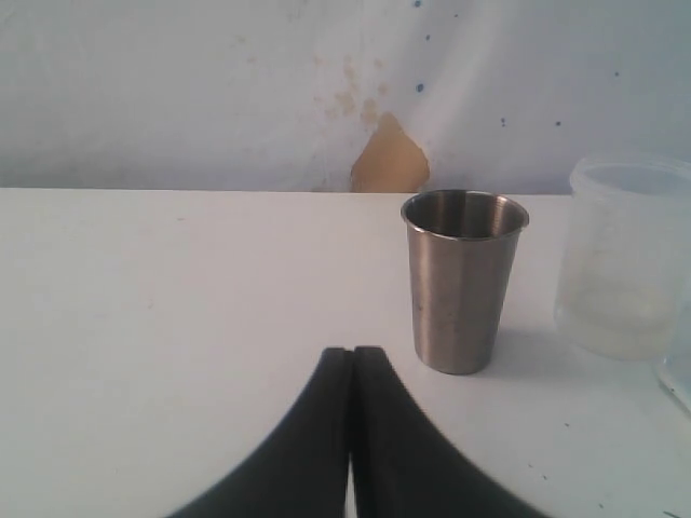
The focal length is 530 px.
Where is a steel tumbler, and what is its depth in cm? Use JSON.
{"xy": [463, 281], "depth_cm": 35.0}
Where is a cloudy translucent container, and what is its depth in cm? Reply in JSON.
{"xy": [632, 260], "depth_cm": 37.3}
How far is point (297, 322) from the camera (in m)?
0.462
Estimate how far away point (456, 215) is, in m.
0.419
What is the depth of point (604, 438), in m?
0.348
